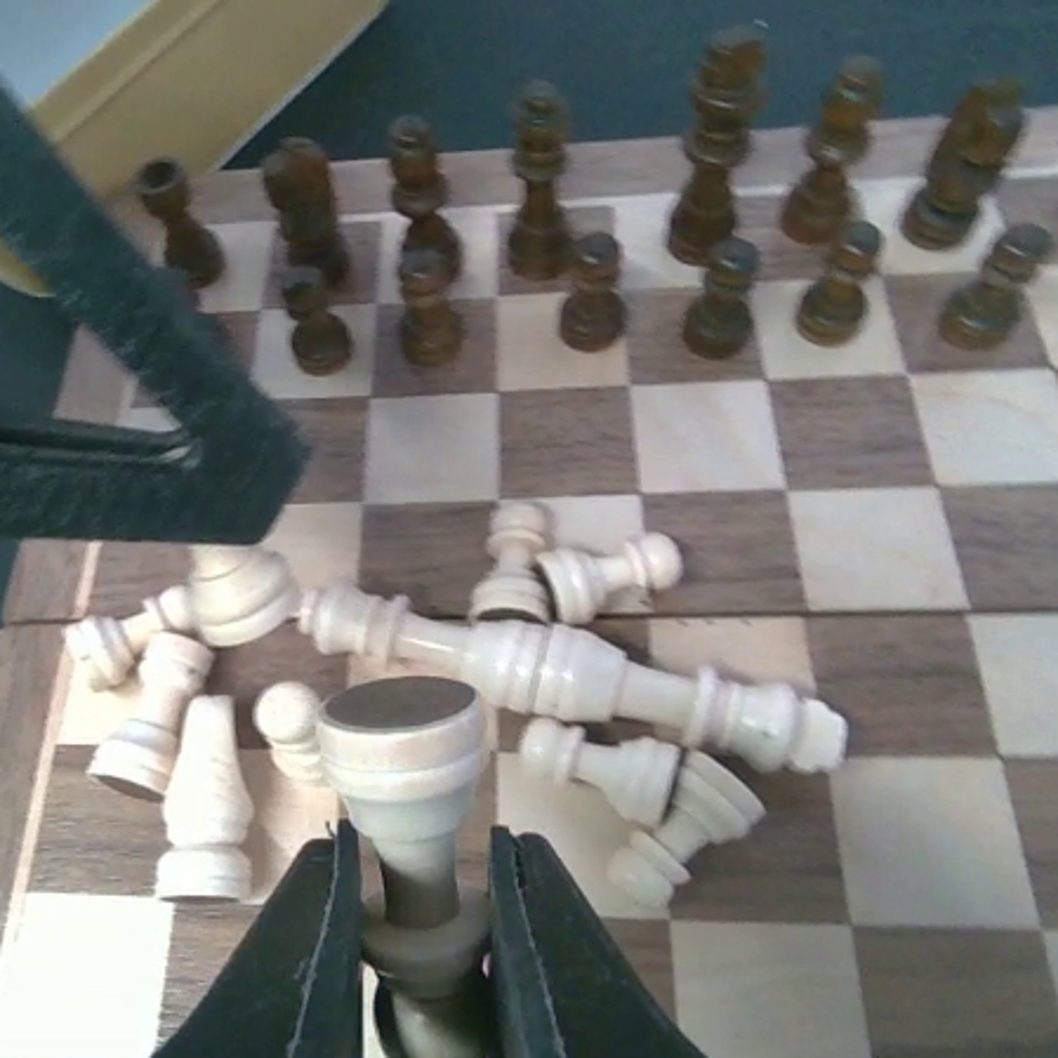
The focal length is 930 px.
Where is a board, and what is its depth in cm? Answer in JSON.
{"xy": [910, 519], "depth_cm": 19.0}
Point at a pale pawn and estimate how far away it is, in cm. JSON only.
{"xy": [717, 811], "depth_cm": 15.7}
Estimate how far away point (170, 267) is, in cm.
24.4
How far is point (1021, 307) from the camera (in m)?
0.200
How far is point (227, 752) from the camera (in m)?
0.172
